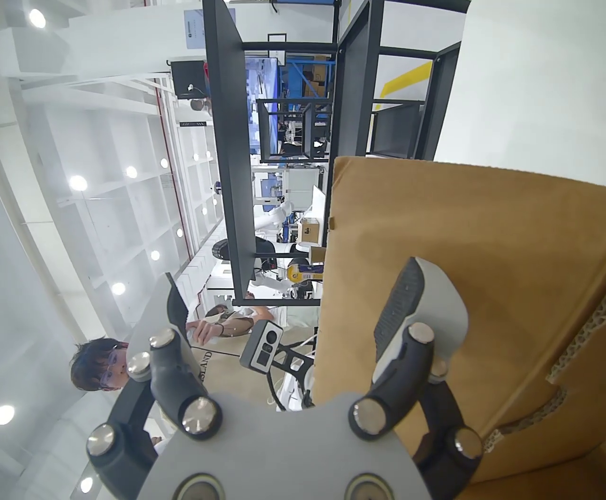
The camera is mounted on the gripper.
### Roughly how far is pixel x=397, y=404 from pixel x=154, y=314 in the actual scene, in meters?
0.095

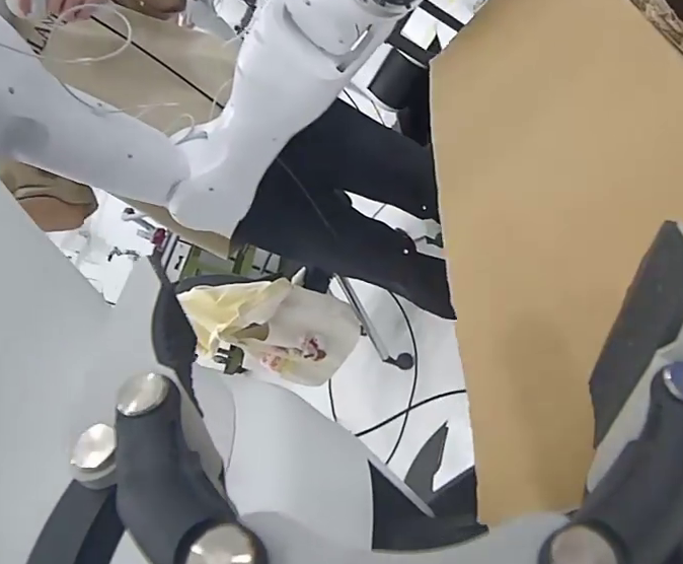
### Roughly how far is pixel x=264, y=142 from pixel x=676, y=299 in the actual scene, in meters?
0.552

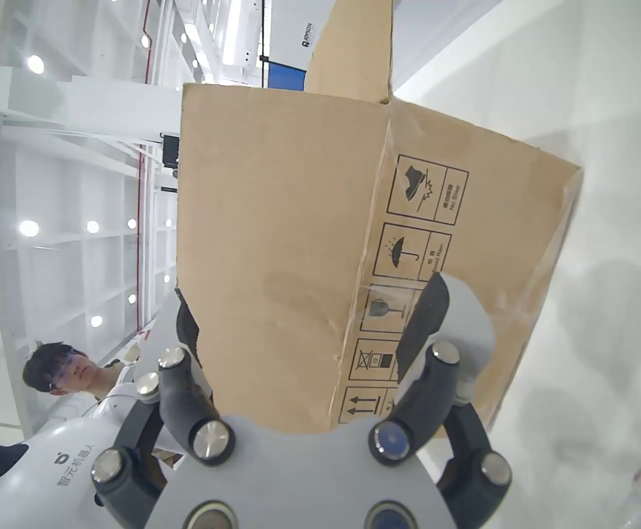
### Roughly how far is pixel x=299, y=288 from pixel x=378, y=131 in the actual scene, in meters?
0.108

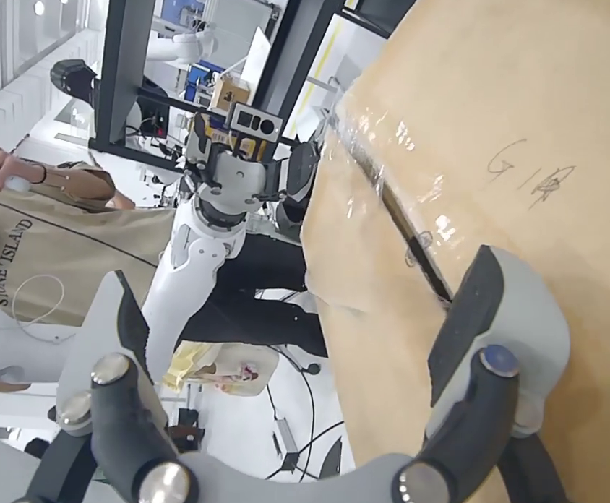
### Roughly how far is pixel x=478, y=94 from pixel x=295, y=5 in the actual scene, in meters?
0.837

